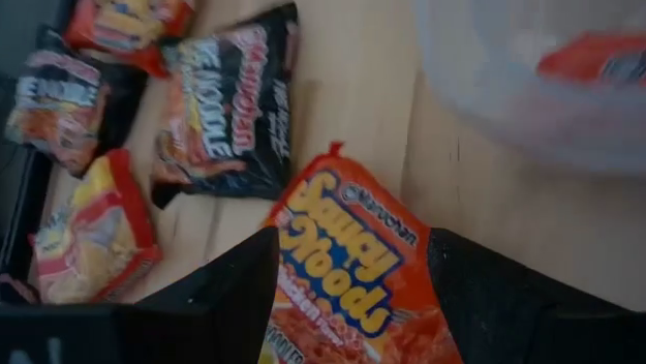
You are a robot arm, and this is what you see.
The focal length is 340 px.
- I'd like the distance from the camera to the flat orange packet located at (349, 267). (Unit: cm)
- 17.5 centimeters
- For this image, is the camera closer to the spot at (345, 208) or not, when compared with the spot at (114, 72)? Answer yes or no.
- yes
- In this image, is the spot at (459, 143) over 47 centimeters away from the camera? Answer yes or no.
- no
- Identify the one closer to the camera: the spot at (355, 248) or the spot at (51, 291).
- the spot at (355, 248)
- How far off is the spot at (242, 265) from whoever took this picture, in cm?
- 7.5 centimeters
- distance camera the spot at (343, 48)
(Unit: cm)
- 24.4 centimeters
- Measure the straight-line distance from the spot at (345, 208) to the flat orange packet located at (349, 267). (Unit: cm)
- 3.1 centimeters
